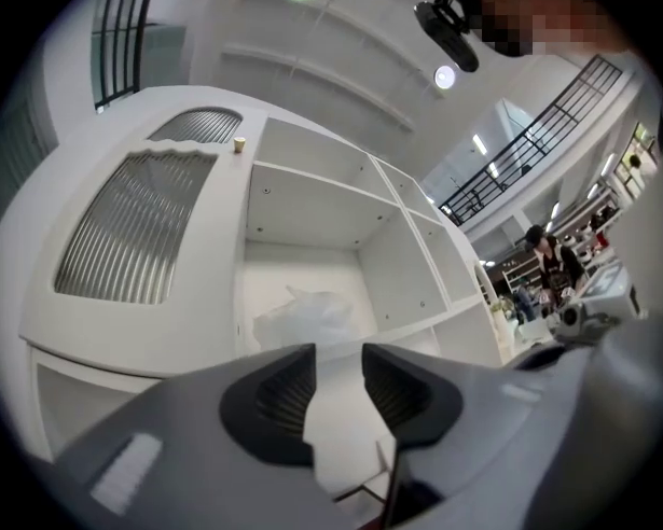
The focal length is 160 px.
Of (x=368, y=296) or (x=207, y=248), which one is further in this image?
(x=368, y=296)

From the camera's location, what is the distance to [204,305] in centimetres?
12.2

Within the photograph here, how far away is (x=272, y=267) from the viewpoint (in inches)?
17.55

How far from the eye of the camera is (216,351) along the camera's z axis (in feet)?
0.361

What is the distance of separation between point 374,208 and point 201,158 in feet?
1.331

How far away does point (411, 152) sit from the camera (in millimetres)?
4136

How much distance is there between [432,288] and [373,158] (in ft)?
1.765

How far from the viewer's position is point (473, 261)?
4.009 feet

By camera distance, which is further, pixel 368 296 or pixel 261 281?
pixel 368 296

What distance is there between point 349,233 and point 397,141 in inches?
208.23

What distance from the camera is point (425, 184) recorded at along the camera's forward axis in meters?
4.779

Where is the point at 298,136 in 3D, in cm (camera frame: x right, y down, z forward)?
(-11.8, -44.4, 46.8)

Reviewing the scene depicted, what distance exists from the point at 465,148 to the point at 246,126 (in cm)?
577.1

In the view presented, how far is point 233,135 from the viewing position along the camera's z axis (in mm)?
252

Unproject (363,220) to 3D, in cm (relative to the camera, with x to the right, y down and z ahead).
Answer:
(9.5, -13.3, 46.5)

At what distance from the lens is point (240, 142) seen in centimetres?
22.0

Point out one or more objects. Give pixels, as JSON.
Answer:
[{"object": "pack", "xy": [305, 316]}]

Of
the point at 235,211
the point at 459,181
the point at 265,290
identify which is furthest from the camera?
the point at 459,181
